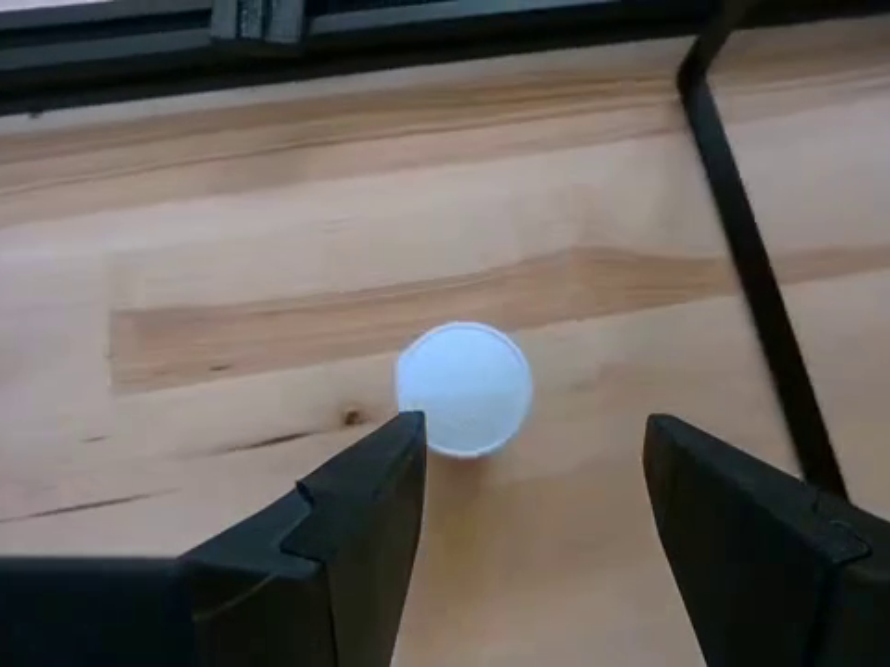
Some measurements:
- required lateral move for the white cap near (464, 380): Left.
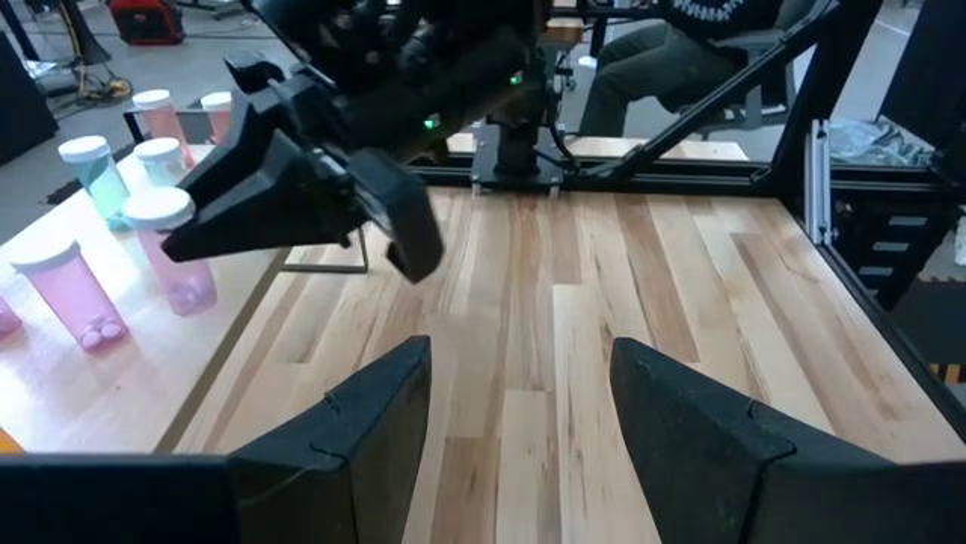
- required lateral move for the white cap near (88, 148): Left.
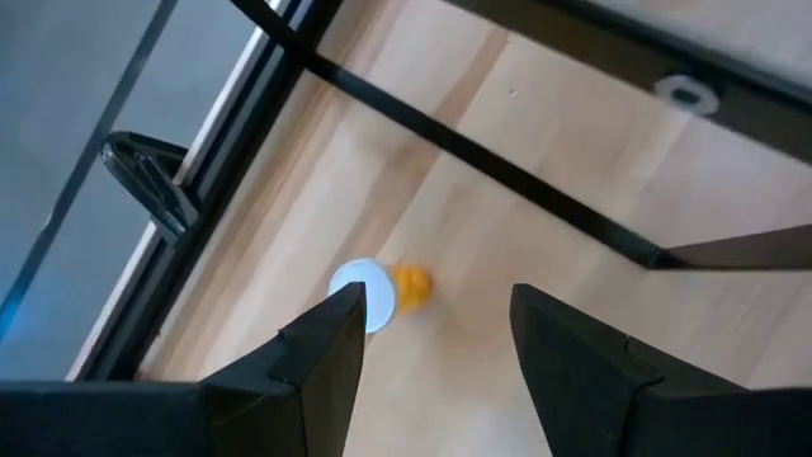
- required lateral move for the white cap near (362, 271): Left.
